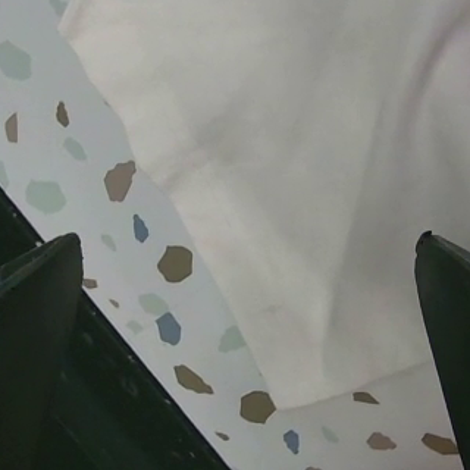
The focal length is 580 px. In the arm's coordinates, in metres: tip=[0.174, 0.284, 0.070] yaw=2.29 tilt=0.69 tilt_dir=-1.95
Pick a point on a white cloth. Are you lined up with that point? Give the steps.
White cloth: at (363, 34)
Where the gripper would land if lowered straight down: (309, 186)
Gap right in the image ≈ 0.017 m
Gap up in the image ≈ 0.053 m
Image right, in the arm's axes = (cos(yaw), sin(yaw)) = (cos(2.29), sin(2.29)) = (-0.659, 0.752)
Image up, in the arm's axes = (-sin(yaw), cos(yaw)) = (-0.752, -0.659)
Move = gap right × image right + gap up × image up = 0.017 × (-0.659, 0.752) + 0.053 × (-0.752, -0.659) = (-0.051, -0.022) m
Target = tip + move = (0.174, 0.284) + (-0.051, -0.022) = (0.123, 0.262) m
Length of the move = √((-0.051)² + (-0.022)²) = 0.056 m
Lined up (within 0.02 m)? 0.056 ≥ 0.02, so no
